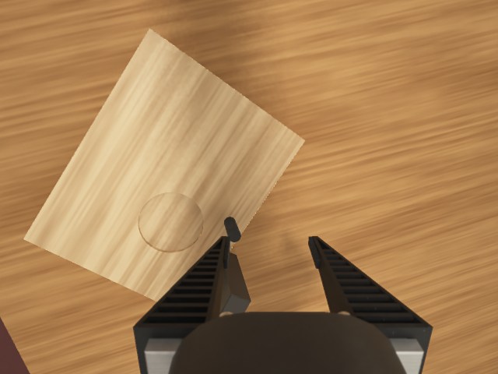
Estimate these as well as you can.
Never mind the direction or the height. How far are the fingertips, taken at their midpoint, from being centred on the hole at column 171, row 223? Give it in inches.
2.3

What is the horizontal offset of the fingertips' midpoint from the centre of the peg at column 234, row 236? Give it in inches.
0.9

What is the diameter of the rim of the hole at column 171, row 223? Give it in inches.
1.9

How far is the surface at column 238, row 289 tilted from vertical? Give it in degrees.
0

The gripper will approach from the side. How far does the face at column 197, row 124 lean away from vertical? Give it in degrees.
90

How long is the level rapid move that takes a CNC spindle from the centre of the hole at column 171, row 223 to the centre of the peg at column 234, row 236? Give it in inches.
1.8

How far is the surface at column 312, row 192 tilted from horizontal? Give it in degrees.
0

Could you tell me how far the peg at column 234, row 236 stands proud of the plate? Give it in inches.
1.1

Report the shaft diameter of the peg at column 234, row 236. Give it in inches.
0.4

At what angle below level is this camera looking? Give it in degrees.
73

